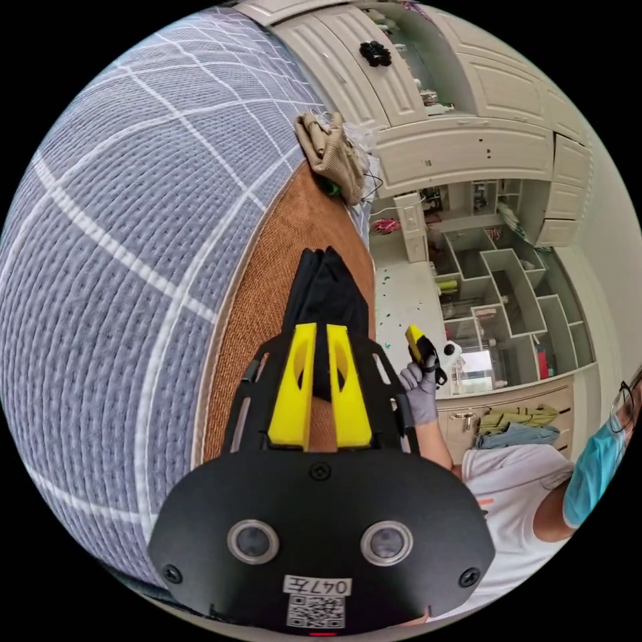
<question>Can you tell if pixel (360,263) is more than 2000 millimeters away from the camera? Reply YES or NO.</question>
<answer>NO</answer>
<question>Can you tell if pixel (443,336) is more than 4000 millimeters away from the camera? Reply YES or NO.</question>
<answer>NO</answer>
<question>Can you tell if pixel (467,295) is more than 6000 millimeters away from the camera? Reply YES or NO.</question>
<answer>NO</answer>
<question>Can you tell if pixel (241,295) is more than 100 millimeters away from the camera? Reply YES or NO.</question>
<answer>YES</answer>
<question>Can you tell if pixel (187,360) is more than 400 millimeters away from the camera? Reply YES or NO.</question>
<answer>NO</answer>
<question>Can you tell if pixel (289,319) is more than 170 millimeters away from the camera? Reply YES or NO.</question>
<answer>YES</answer>
